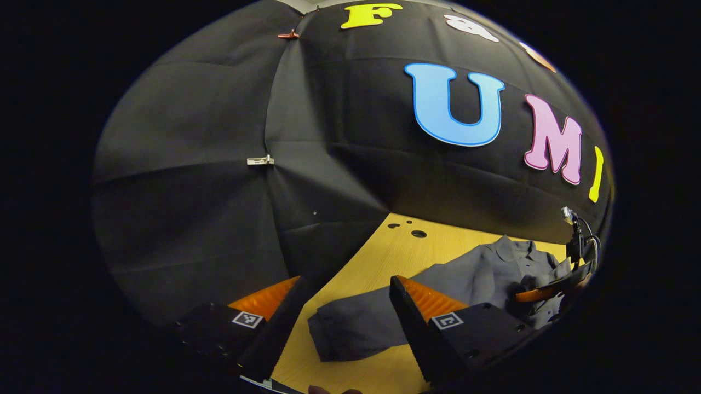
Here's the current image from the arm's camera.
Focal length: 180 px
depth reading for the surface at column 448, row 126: 0.422m
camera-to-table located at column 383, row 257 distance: 0.411m
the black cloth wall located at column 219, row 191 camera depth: 0.402m
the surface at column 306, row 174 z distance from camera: 0.615m
